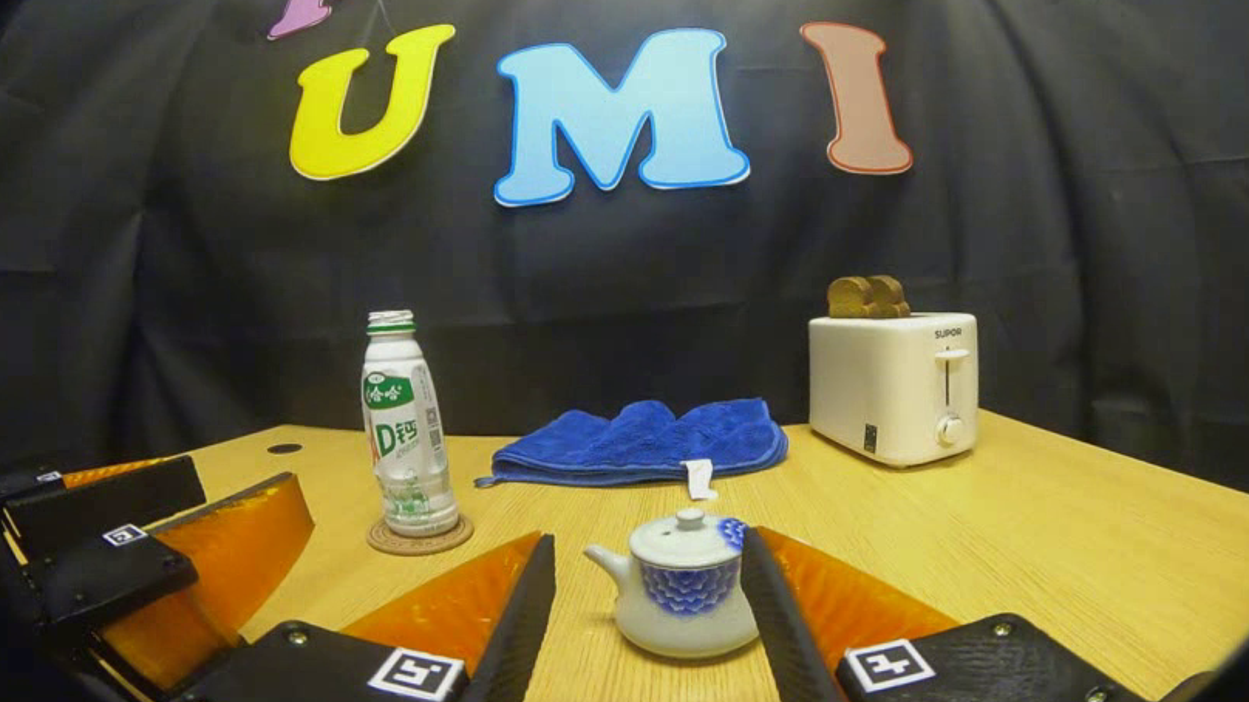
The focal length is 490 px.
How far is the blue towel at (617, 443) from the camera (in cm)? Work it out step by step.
Real size ≈ 29.9 cm
Edges: (496, 454), (781, 430)
Size in the image = sqrt((781 - 496)^2 + (454 - 430)^2) = 286 px
Distance from the camera = focal length * real size / size in the image = 490 * 29.9 / 286 = 51.2 cm
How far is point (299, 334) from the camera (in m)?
0.647
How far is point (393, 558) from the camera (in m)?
0.282
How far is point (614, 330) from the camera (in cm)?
64.8
